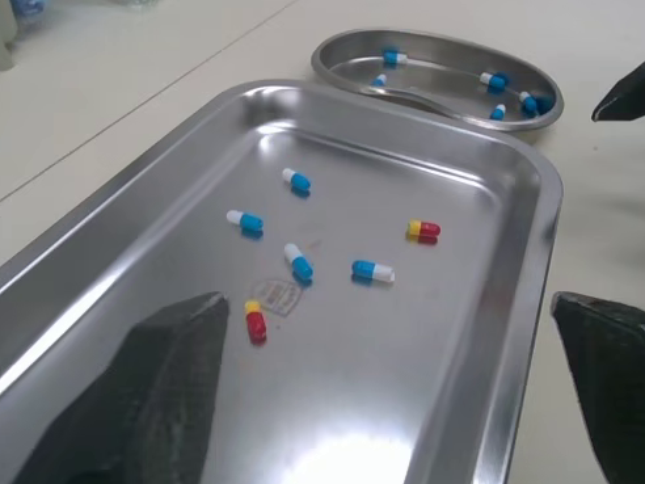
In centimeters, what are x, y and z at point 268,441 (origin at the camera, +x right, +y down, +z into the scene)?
(-2.0, 7.3, 18.8)

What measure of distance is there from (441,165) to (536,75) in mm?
123

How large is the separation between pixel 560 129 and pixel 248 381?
27.9 cm

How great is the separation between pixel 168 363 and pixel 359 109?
26.9 cm

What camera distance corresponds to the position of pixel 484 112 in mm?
363

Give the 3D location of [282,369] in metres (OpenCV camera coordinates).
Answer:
(-0.016, 0.052, 0.210)

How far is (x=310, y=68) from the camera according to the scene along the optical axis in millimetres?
400

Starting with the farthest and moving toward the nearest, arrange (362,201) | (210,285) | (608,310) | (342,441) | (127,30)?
(127,30), (362,201), (210,285), (342,441), (608,310)

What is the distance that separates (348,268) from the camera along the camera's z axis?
0.252 meters

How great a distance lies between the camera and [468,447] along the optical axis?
0.168 metres

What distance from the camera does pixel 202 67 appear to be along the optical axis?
393 millimetres

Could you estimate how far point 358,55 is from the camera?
0.409 meters

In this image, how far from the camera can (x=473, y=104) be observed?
0.369 metres

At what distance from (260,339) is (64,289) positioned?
0.281 ft

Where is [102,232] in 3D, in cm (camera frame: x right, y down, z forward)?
(-9.9, -0.4, 23.9)

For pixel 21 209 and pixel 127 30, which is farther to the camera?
pixel 127 30

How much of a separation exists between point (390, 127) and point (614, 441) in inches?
10.12

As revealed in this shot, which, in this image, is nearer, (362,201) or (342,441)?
(342,441)

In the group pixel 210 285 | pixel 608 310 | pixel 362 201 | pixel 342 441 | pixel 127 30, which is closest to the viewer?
pixel 608 310

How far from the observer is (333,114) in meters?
0.324

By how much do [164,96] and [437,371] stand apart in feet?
0.864

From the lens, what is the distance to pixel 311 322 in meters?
0.228

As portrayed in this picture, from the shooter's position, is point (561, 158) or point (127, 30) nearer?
point (561, 158)
